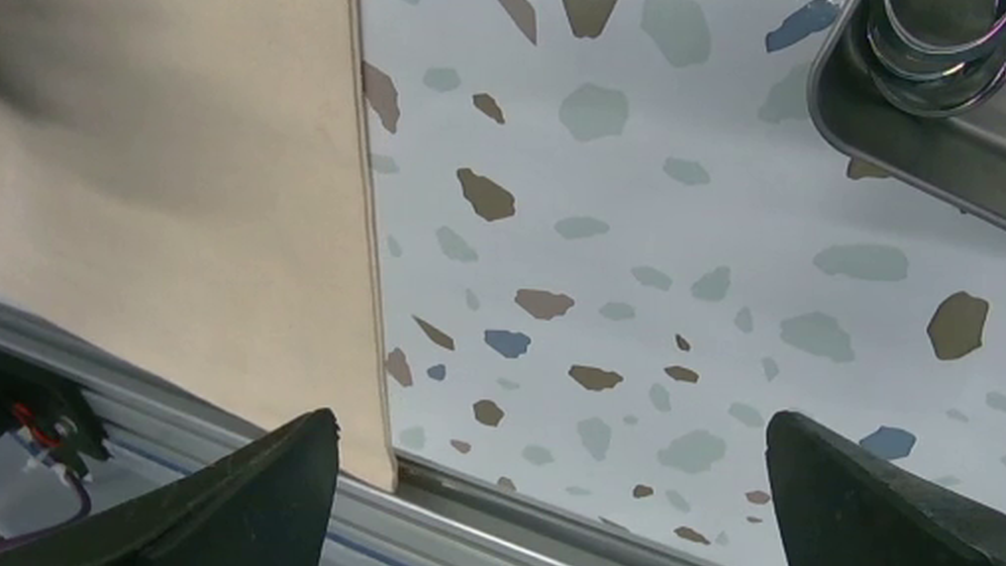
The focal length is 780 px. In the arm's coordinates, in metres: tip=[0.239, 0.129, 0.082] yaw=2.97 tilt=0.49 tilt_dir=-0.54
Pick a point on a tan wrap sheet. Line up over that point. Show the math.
Tan wrap sheet: at (143, 2)
Where the gripper would land: (685, 228)
Error right in the image ≈ -0.174 m
Error up in the image ≈ 0.035 m
Image right, in the arm's axes = (cos(yaw), sin(yaw)) = (cos(2.97), sin(2.97)) = (-0.985, 0.171)
Image up, in the arm's axes = (-sin(yaw), cos(yaw)) = (-0.171, -0.985)
Move = error right × image right + error up × image up = -0.174 × (-0.985, 0.171) + 0.035 × (-0.171, -0.985) = (0.165, -0.064) m
New position = tip + move = (0.239, 0.129) + (0.165, -0.064) = (0.404, 0.065) m
Distance to move = √(0.165² + (-0.064)²) = 0.177 m
Lined up already (within 0.02 m)? 0.177 ≥ 0.02, so no
